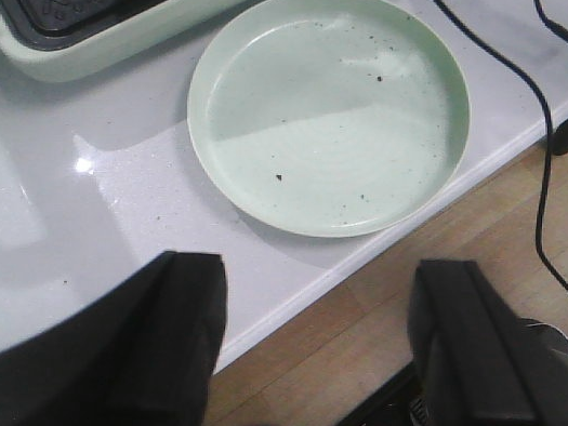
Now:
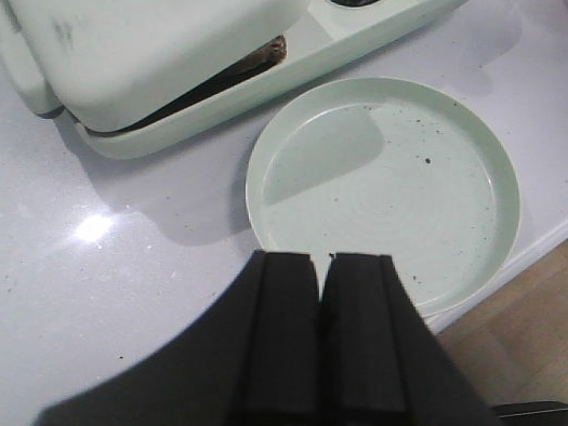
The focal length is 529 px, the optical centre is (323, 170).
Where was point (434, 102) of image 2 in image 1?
[387, 16]
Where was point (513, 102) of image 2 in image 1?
[471, 15]
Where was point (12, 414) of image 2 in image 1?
out of view
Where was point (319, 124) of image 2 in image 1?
[267, 43]
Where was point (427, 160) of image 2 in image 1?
[379, 78]
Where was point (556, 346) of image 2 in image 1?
[529, 267]
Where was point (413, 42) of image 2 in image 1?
out of view
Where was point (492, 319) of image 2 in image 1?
[467, 243]
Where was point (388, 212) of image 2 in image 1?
[338, 132]
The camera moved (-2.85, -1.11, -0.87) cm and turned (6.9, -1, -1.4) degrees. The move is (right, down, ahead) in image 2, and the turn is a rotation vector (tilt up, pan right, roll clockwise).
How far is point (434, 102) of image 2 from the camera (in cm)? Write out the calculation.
Same point in image 1: (387, 16)
Lens distortion: small
Corrected for the turn = (387, 16) rotated by (-6.9, 1, 1.4) degrees = (397, 84)
Disparity in x = 397 − 434 = -37 px
Pixels from centre = 397 − 323 = 74 px
Depth = (focal length × move right − pixels from centre × move ahead) ÷ disparity = (529 × (-2.85) − 74 × (-0.87)) ÷ (-37) = (-1507.65 − (-64.38)) ÷ (-37) = -1443.27 ÷ (-37) = 39.0 cm
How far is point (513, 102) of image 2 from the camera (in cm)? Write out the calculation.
Same point in image 1: (471, 15)
Lens distortion: small
Corrected for the turn = (471, 15) rotated by (-6.9, 1, 1.4) degrees = (480, 85)
Disparity in x = 480 − 513 = -33 px
Pixels from centre = 480 − 323 = 157 px
Depth = (focal length × move right − pixels from centre × move ahead) ÷ disparity = (529 × (-2.85) − 157 × (-0.87)) ÷ (-33) = (-1507.65 − (-136.59)) ÷ (-33) = -1371.06 ÷ (-33) = 41.5 cm
